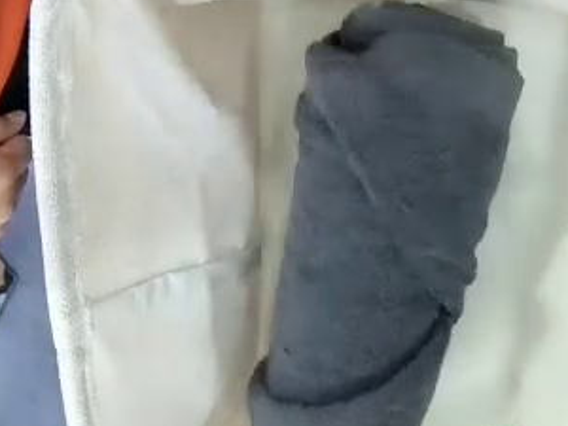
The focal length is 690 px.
Report the depth value at point (415,112). I need it in millimetres. A rough figure will do. Answer in a sentence. Its depth is about 217mm.
Which of these is closer to the viewer: point (144,71) or point (279,161)? Tell me briefly. Going with point (144,71).
Report the depth value at point (307,159). I need it in millimetres. A rough figure will do. Tell me briefly. 244mm from the camera.
please estimate depth for point (445,165)
I need it in millimetres. A rough figure will do. Answer in a sentence. I'd say 220mm.
dist point (55,48) to point (144,71) (millimetres)? A rough figure will do. Tell me briefly. 45mm
What's the camera's distance to point (55,48) (millimetres)? A rough figure will do. Answer in a sentence. It's 206mm away.
Estimate the distance between the camera and point (392,127). I need it in millimetres. A rough figure will do. Tell me briefly. Estimated at 220mm.
